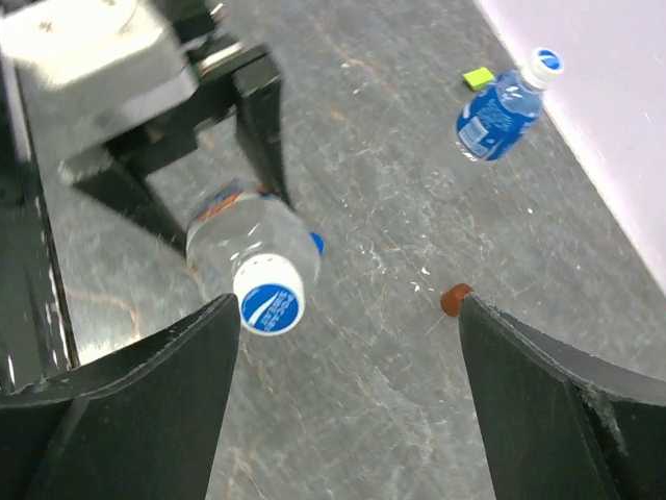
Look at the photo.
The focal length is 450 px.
width across the bottle at (501, 114): 6.1 cm
lens-to-bottle at (501, 114) distance: 43.3 cm
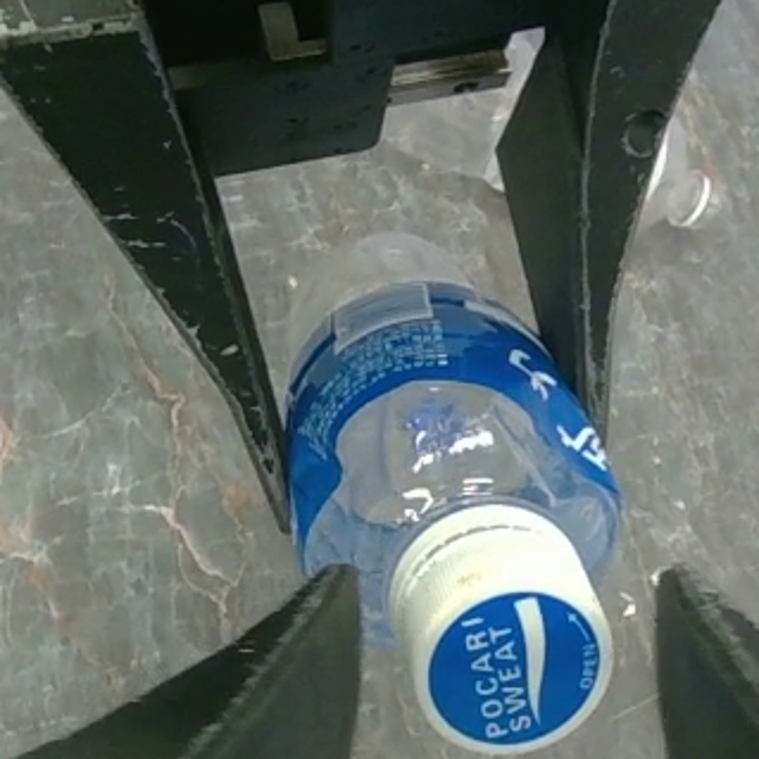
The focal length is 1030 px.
width across the white cap at (496, 617): 2.7 cm
lens-to-white cap at (496, 617) distance: 14.0 cm
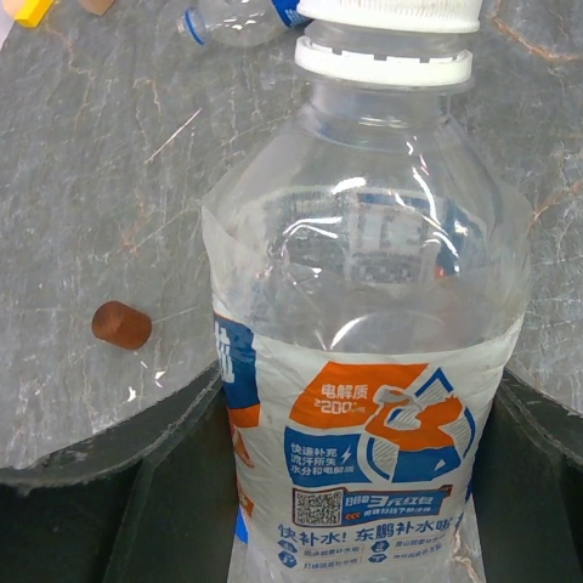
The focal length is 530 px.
width across the cap at (120, 324): 3.8 cm
lens-to-bottle at (363, 221) distance: 8.5 cm
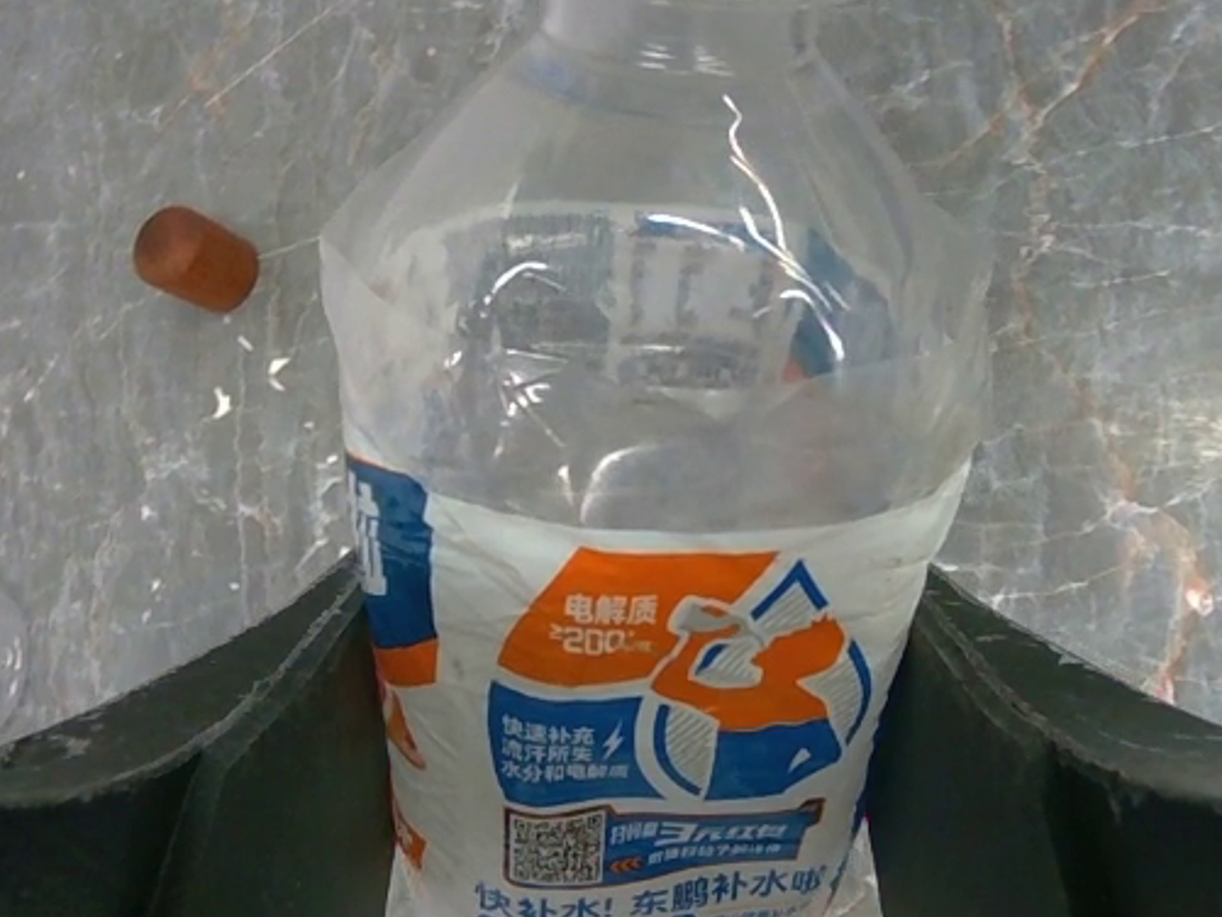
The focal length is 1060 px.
lens-to-cap at (193, 257) distance: 34.6 cm
